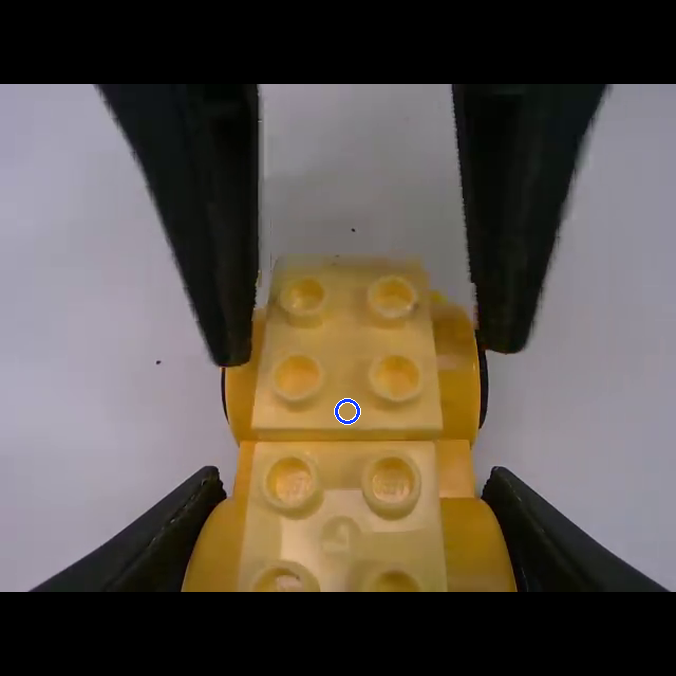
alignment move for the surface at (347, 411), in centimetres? left 0, then up 3
